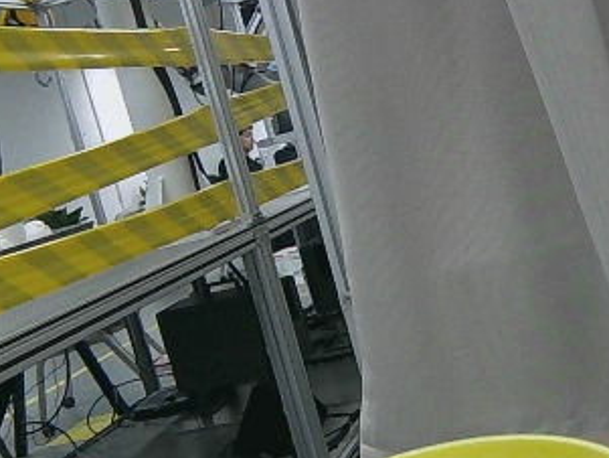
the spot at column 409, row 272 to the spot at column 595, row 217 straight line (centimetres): 22.1
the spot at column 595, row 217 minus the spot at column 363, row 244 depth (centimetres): -13.4
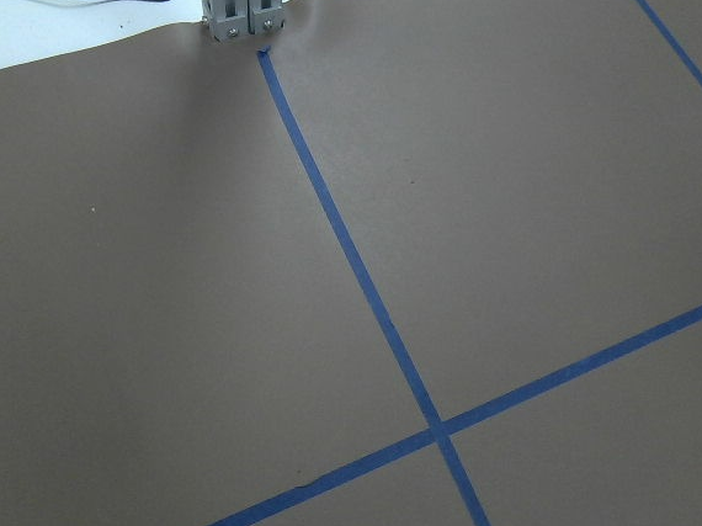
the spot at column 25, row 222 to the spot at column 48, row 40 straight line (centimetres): 28.5
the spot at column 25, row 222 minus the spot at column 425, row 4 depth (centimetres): -13.8
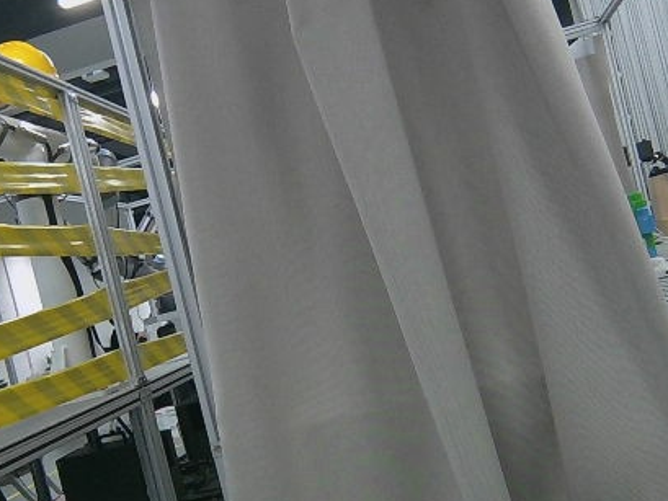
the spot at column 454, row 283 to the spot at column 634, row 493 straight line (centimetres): 30.7
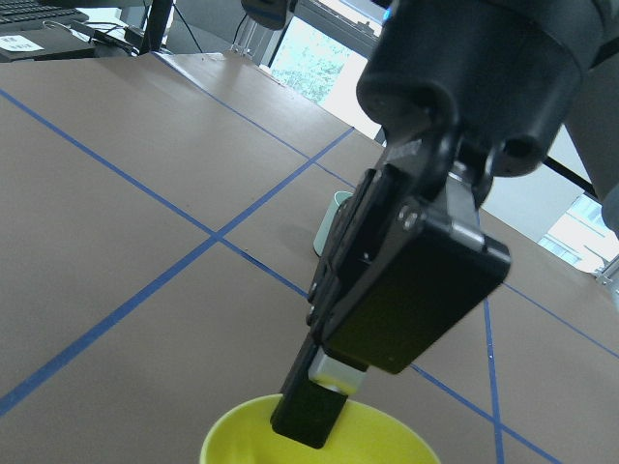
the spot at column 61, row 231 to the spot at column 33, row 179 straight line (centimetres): 8.4
